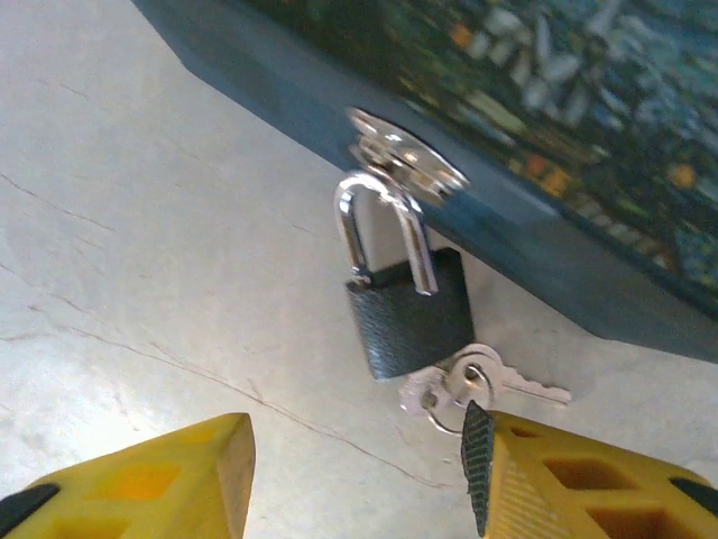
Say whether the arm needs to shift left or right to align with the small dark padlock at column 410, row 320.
right
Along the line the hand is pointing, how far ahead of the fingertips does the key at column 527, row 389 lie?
roughly 3.6 cm
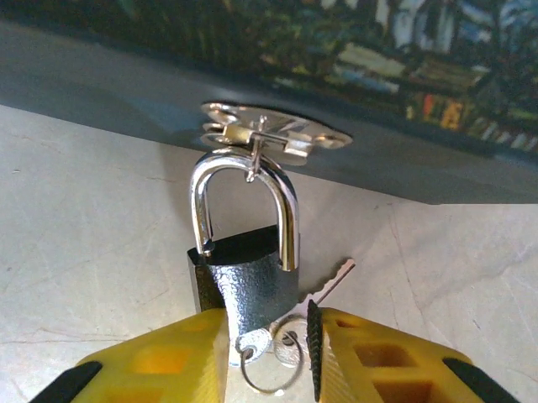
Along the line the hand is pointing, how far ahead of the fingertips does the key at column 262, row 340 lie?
roughly 1.0 cm
